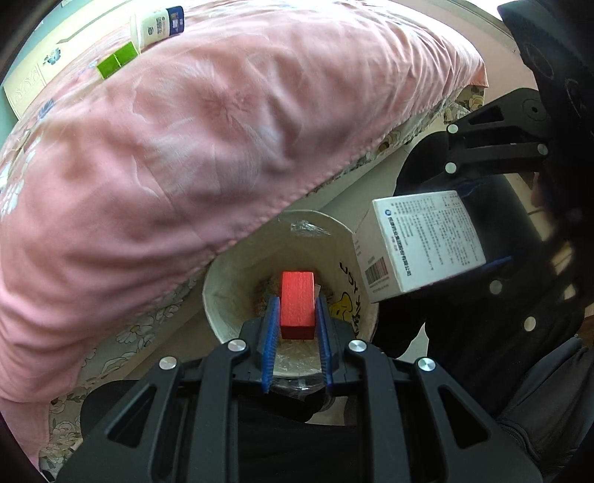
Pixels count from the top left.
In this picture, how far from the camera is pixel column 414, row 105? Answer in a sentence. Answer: Pixel column 414, row 105 lies at roughly 27.8 cm from the camera.
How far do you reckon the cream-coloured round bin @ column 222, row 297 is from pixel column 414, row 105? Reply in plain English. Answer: Straight-line distance, the cream-coloured round bin @ column 222, row 297 to pixel column 414, row 105: 44.2 cm.
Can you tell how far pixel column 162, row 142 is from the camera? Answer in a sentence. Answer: From the lens, pixel column 162, row 142 is about 11.6 cm away.
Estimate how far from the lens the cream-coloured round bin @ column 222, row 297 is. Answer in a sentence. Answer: The cream-coloured round bin @ column 222, row 297 appears at a camera distance of 34.9 cm.
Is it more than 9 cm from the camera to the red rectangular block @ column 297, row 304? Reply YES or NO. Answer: YES
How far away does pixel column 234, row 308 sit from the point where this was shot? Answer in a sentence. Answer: From the lens, pixel column 234, row 308 is about 39.7 cm away.
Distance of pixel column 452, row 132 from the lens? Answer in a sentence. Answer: The image puts pixel column 452, row 132 at a depth of 10.2 cm.
